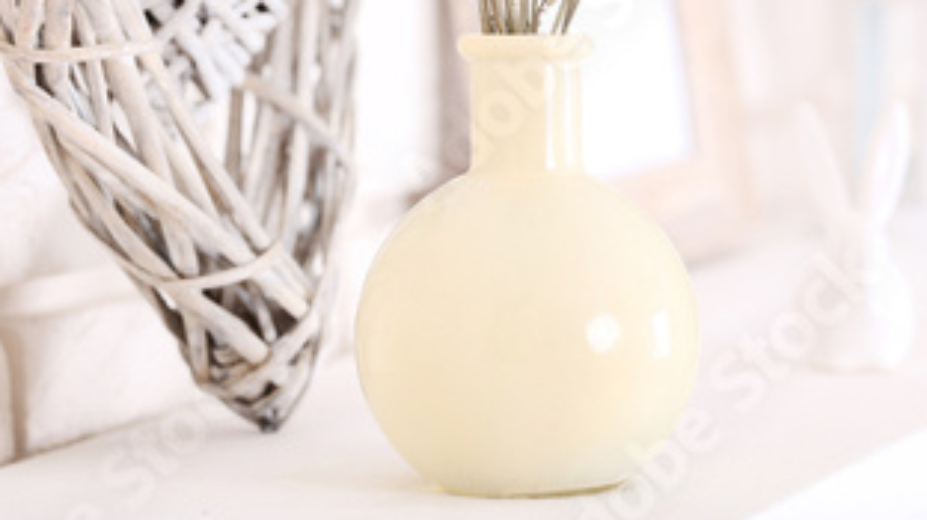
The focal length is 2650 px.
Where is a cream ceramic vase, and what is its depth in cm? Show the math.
Location: (524, 298)
Endpoints: (524, 494), (530, 37)
Apparent size = √((530 − 524)² + (494 − 37)²) = 457 px
True size ≈ 12.9 cm
Depth = focal length × true size / apparent size = 2650 × 12.9 / 457 = 74.8 cm
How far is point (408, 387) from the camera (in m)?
0.743
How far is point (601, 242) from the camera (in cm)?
74.9
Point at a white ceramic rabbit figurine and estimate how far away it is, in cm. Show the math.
Location: (863, 254)
Endpoints: (863, 369), (883, 117)
Apparent size = √((883 − 863)² + (369 − 117)²) = 253 px
True size ≈ 8.8 cm
Depth = focal length × true size / apparent size = 2650 × 8.8 / 253 = 92.2 cm
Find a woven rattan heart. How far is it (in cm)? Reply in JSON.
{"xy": [105, 43], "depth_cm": 75.3}
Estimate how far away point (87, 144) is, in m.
0.747
